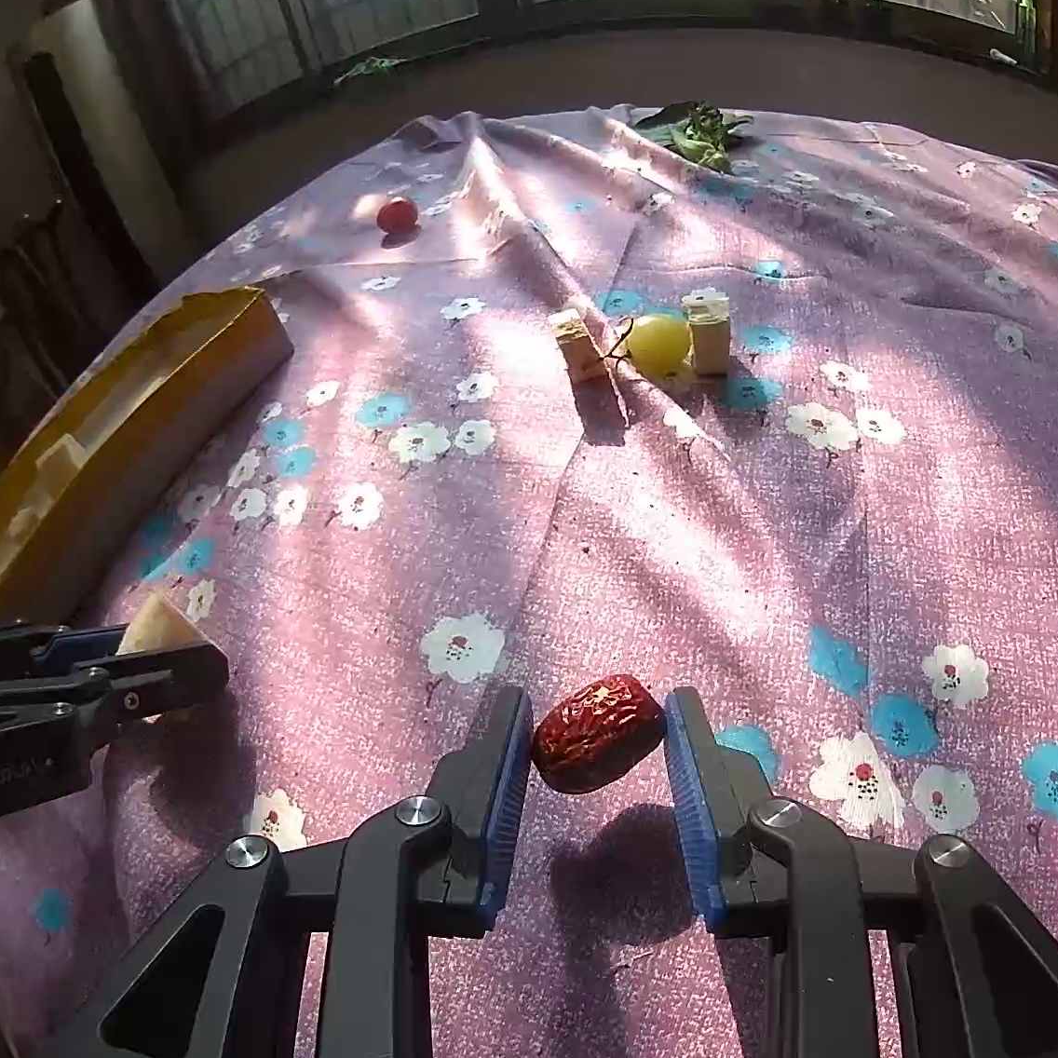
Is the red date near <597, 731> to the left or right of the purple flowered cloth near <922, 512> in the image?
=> Left
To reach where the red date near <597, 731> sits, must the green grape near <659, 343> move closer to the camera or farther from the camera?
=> Closer
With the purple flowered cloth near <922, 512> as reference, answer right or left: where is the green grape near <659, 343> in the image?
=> Left
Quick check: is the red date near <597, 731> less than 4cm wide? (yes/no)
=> Yes
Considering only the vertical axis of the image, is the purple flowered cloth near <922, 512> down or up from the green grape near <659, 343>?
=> Down
